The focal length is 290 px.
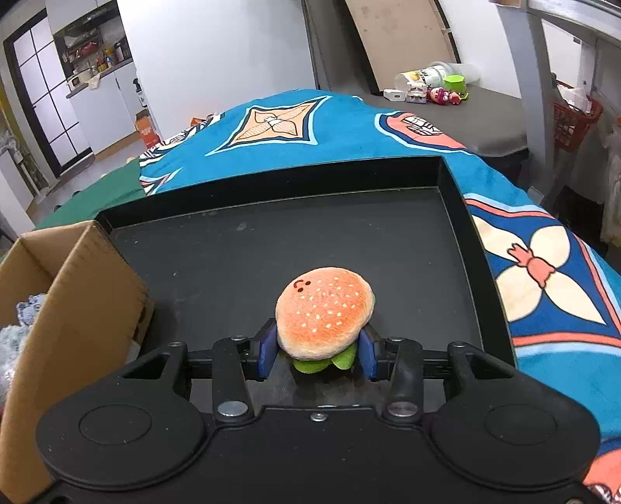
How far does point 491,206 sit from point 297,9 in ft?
5.042

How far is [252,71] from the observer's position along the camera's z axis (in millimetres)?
1258

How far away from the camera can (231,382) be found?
0.067 m

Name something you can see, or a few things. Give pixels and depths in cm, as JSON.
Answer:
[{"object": "black tray", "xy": [272, 194], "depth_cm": 26.8}, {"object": "blue patterned blanket", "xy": [349, 124], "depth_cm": 38.0}, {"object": "plush burger", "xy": [325, 310], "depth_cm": 11.9}]

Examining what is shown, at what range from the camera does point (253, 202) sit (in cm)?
27.5

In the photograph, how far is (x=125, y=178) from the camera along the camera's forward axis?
43.4 centimetres

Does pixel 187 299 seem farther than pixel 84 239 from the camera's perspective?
Yes

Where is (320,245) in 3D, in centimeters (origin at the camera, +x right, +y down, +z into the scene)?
(0.1, -0.7, 22.5)

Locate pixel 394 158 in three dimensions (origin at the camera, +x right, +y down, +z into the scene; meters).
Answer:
(0.065, -0.083, 0.234)

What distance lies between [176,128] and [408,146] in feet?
4.639

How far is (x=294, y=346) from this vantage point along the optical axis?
0.114 metres

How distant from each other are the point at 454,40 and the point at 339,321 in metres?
0.900

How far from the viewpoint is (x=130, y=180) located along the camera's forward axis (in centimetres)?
42.1

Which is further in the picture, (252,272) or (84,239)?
(252,272)

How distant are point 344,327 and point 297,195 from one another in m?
0.176

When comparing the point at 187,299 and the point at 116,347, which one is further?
the point at 187,299

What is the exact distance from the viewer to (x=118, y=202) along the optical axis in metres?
0.378

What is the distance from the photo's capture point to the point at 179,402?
0.178ft
